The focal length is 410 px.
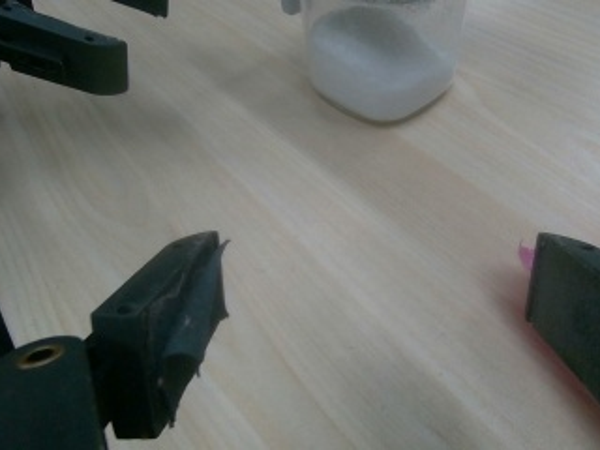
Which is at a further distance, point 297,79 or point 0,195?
point 297,79

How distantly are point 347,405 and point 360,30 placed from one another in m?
0.15

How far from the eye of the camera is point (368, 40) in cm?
18.3

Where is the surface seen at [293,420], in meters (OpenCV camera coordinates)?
(-0.002, 0.065, 0.135)

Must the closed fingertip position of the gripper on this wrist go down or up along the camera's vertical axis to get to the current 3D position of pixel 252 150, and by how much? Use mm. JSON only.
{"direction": "up", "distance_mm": 45}

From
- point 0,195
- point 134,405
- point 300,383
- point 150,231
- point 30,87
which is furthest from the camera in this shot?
point 30,87

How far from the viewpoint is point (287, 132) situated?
0.726ft

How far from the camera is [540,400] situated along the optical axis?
0.421 feet

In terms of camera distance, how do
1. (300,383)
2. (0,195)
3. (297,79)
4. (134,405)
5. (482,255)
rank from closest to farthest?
(134,405), (300,383), (482,255), (0,195), (297,79)

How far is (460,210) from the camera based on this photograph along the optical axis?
17.8 centimetres

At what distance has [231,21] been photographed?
0.30 meters

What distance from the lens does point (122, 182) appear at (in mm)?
212

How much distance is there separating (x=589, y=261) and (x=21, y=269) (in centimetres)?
20.8

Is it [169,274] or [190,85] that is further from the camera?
[190,85]

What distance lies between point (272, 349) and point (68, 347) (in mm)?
92

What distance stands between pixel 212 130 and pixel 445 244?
139 millimetres

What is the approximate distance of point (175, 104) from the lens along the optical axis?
0.25m

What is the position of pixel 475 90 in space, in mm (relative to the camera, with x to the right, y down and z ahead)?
(102, -78, 227)

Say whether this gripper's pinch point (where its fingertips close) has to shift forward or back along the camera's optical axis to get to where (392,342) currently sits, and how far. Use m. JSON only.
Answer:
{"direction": "forward", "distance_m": 0.036}

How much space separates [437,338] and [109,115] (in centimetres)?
21.7

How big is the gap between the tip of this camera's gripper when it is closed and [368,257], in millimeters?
59

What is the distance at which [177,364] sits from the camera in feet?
0.24

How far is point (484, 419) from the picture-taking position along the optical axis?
128 mm

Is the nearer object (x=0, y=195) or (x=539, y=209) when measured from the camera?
(x=539, y=209)

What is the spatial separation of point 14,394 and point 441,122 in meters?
0.21

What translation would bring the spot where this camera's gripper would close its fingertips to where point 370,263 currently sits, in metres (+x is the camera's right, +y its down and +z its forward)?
(0.010, 0.009, 0.056)

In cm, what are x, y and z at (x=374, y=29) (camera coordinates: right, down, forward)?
(3.3, -8.7, 17.8)
